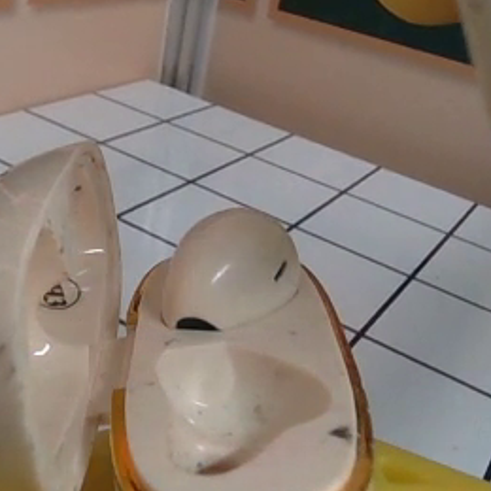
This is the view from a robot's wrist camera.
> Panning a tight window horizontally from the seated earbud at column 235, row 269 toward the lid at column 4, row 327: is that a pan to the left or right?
left
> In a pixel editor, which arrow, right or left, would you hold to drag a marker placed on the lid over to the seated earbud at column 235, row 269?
right
